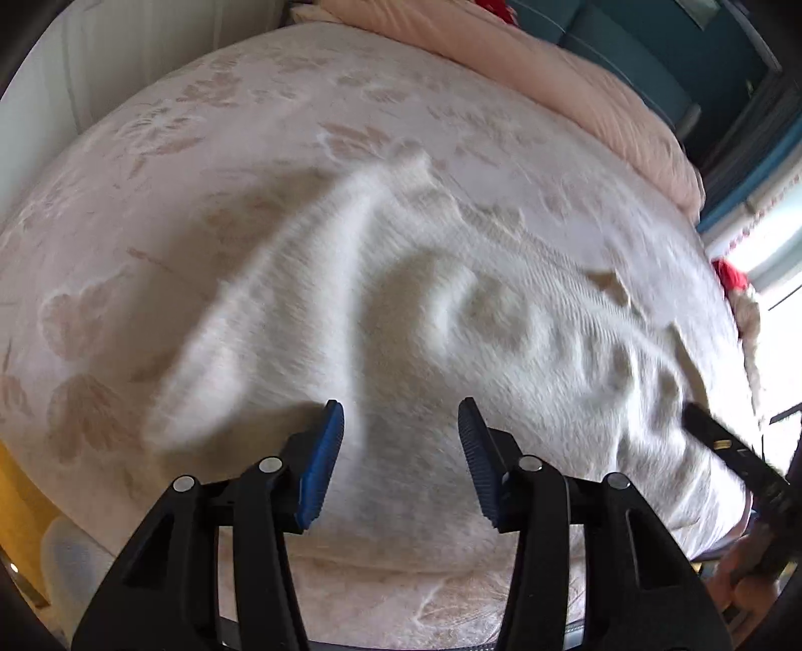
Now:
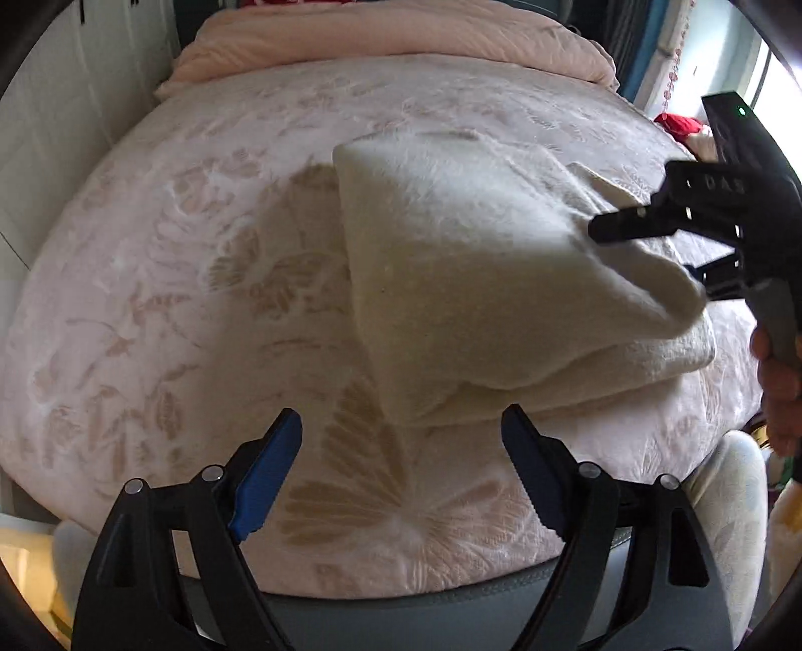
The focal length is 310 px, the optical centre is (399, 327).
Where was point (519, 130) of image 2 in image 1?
[641, 263]
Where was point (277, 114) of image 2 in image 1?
[452, 123]
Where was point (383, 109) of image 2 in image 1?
[551, 183]
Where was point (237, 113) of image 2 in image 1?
[403, 90]
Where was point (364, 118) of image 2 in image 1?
[538, 185]
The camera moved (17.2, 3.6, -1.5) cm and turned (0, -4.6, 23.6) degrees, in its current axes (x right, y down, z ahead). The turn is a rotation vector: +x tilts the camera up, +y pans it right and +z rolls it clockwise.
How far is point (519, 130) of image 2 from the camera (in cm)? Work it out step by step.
Match in image 1: (641, 263)
Lens distortion: too large to triangulate
Depth: about 37.5 cm
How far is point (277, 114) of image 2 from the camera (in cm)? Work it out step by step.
Match in image 1: (452, 123)
Lens distortion: too large to triangulate
Depth: about 37.3 cm
